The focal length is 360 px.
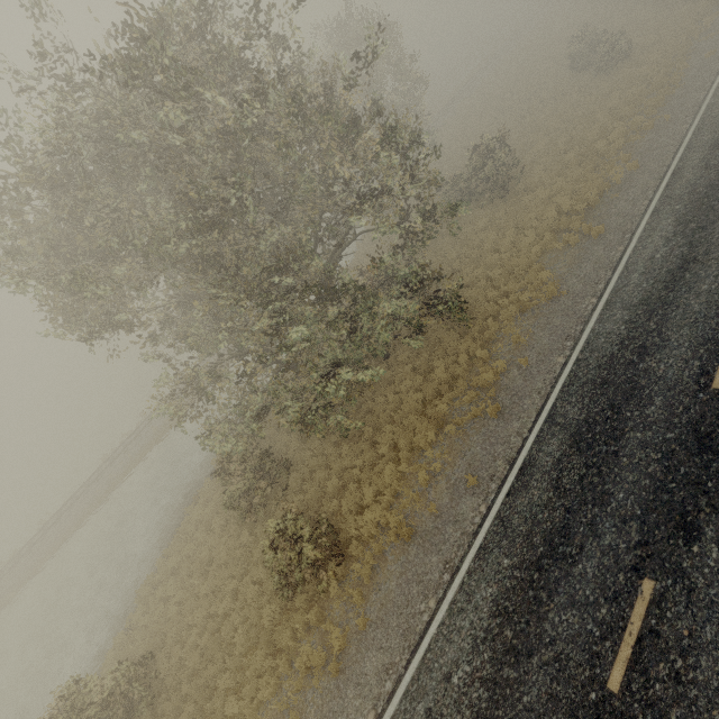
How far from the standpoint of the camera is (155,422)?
3177 centimetres

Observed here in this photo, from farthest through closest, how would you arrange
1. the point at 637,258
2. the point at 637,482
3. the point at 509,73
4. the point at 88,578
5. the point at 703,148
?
the point at 509,73 → the point at 88,578 → the point at 703,148 → the point at 637,258 → the point at 637,482

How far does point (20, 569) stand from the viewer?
27703 millimetres

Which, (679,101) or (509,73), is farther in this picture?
(509,73)

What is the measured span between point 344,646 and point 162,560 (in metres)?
12.6

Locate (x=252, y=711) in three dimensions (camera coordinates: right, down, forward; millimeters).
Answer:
(-3152, 10348, 10562)

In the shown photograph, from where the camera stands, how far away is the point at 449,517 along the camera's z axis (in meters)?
11.2

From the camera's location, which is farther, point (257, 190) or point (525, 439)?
point (525, 439)

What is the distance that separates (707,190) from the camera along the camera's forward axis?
13602mm

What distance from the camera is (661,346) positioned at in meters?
10.7

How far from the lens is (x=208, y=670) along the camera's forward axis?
12.3m

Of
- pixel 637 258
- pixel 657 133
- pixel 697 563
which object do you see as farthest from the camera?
pixel 657 133

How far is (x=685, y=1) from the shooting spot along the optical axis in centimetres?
2709

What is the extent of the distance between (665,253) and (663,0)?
32.6 meters

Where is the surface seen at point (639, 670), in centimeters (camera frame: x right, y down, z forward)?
(534, 591, 684)

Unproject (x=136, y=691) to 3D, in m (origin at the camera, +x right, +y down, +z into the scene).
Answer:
(-7.55, 11.23, 12.16)

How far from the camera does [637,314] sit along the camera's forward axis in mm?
11891

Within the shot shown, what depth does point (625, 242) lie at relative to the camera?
14.6m

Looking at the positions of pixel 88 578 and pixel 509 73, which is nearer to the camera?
pixel 88 578

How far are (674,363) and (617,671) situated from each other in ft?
25.5
